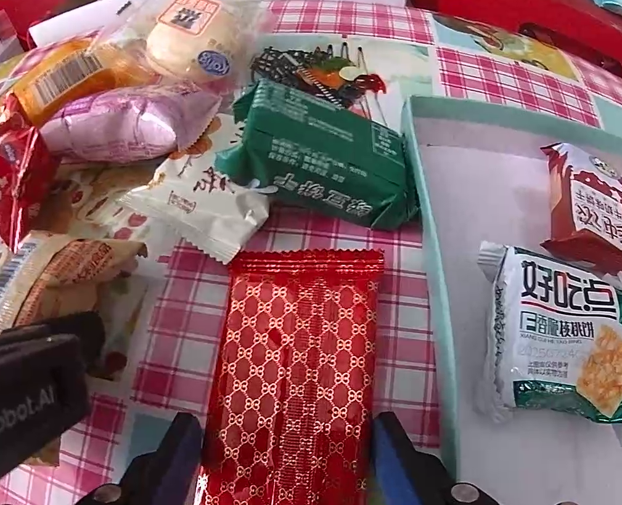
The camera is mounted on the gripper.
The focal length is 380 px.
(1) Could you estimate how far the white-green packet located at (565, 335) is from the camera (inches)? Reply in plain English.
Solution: The white-green packet located at (565, 335) sits about 4.1 inches away.
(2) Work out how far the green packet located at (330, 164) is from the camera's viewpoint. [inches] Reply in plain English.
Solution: About 5.3 inches from the camera.
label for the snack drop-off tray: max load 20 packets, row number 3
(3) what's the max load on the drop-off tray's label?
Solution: the label gives a max load of 20 packets.
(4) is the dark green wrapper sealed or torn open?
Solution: it looks sealed
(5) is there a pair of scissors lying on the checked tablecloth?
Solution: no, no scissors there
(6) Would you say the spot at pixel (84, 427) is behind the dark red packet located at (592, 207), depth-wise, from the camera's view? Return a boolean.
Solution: false
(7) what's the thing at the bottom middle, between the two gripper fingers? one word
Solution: packet
